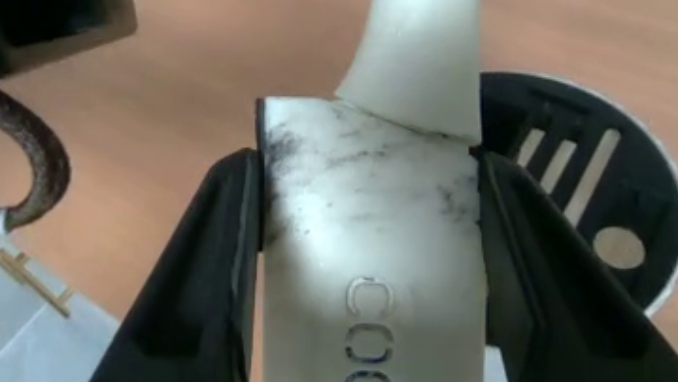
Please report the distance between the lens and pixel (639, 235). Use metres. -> 0.294 metres
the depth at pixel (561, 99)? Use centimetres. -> 32.8 centimetres
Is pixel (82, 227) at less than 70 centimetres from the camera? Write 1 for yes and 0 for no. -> 1
